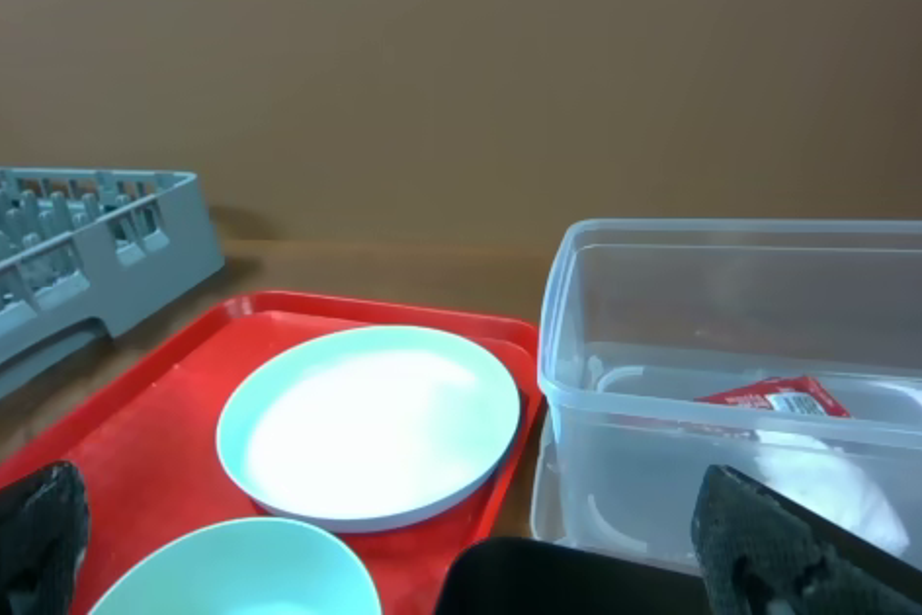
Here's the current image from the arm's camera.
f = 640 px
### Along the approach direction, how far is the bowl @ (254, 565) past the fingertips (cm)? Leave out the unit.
12.5

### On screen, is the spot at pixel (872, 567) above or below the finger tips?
below

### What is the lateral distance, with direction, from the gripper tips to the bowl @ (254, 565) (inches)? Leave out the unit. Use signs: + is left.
2.4

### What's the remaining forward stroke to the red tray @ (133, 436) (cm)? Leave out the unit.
26.1

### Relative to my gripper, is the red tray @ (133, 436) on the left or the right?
left

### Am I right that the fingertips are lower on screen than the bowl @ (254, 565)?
no

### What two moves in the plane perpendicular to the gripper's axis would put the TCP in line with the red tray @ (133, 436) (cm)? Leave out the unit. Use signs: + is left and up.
(17.3, -20.9)

